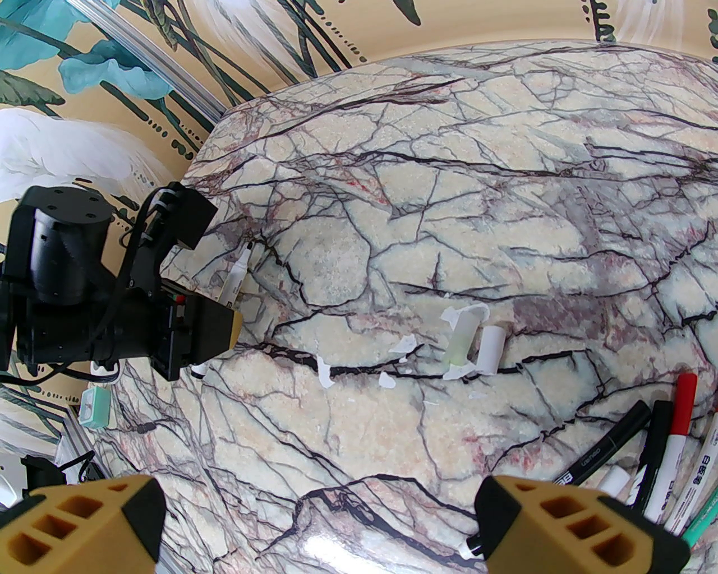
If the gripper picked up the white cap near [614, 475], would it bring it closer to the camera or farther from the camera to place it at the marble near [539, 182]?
farther

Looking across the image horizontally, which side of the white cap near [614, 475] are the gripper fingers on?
left

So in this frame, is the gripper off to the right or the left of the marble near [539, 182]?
left

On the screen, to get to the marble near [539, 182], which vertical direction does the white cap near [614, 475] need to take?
up

